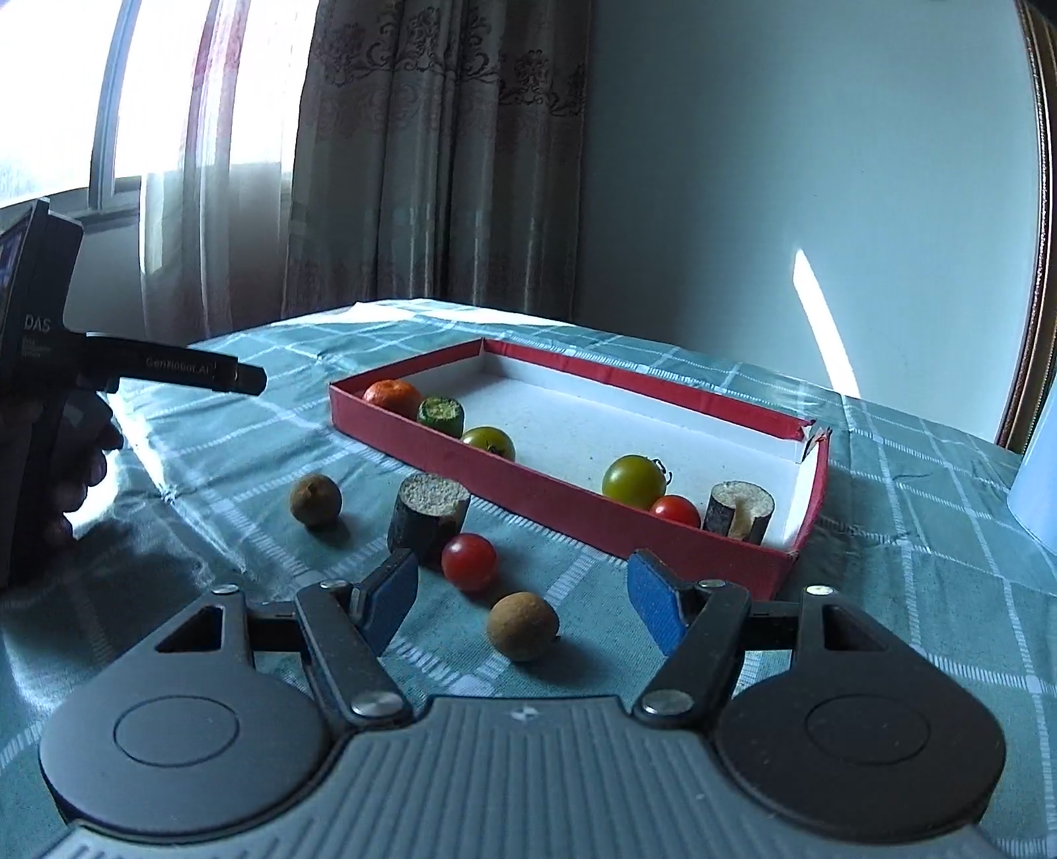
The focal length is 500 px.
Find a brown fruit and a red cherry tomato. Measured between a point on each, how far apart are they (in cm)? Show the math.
Brown fruit: at (522, 622), depth ≈ 17.1 cm
Red cherry tomato: at (468, 559), depth ≈ 20.6 cm
Difference across the image ≈ 2.8 cm
Depth difference = 20.6 − 17.1 = 3.5 cm
Total distance = √(difference across the image² + depth difference²) = √(2.8² + 3.5²) = 4.5 cm
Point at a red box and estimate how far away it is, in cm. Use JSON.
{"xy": [725, 431], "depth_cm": 36.9}
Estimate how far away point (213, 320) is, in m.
0.83
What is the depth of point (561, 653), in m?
0.18
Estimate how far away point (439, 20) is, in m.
0.79
